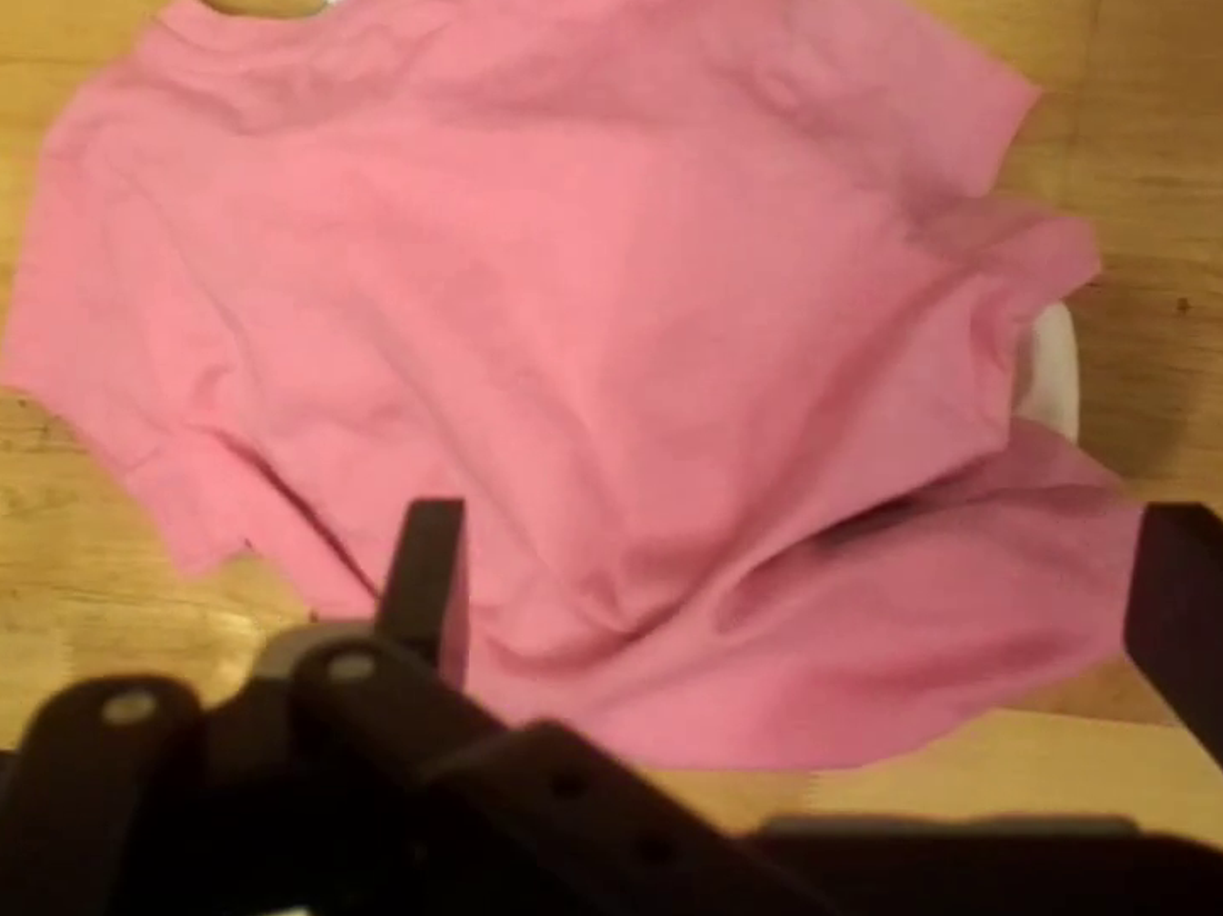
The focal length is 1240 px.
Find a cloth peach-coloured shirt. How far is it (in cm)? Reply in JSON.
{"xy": [531, 241], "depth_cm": 31.3}
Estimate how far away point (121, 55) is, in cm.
39.0
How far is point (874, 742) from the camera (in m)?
0.29
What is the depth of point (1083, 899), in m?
0.09
